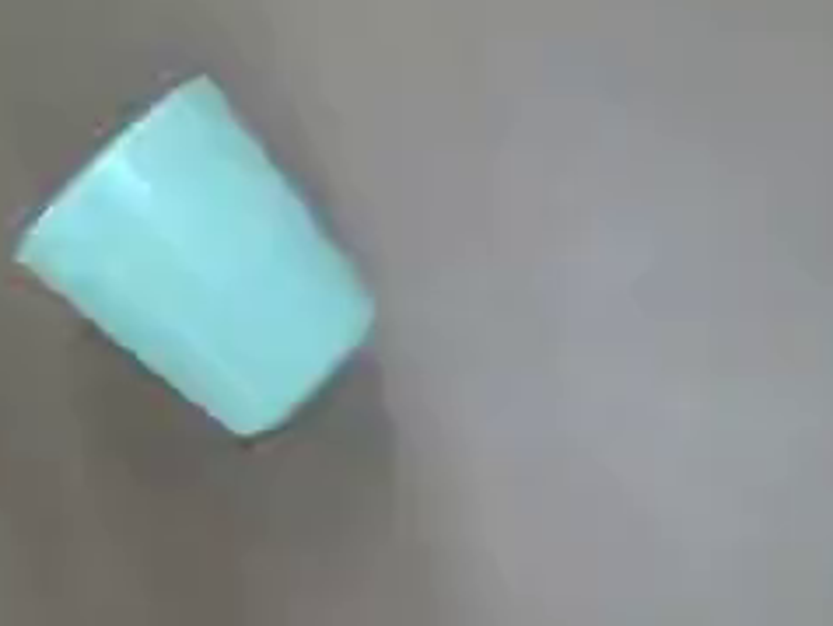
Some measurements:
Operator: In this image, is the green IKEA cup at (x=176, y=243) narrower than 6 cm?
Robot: No
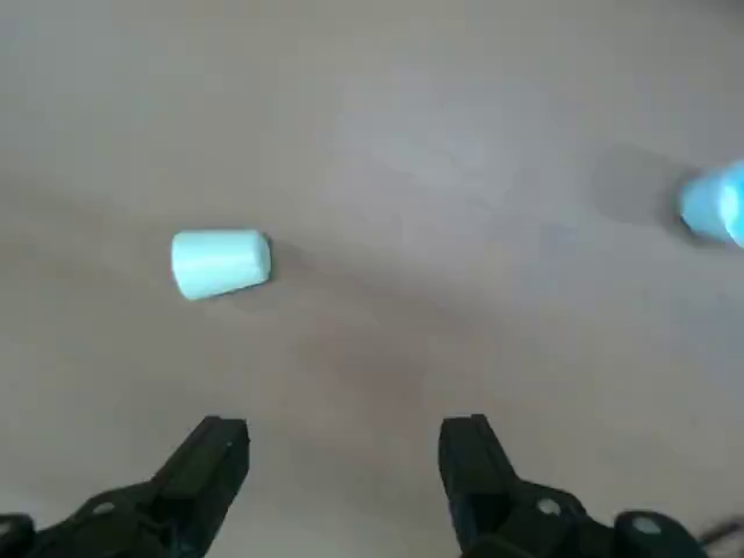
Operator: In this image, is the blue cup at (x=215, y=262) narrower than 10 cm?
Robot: Yes
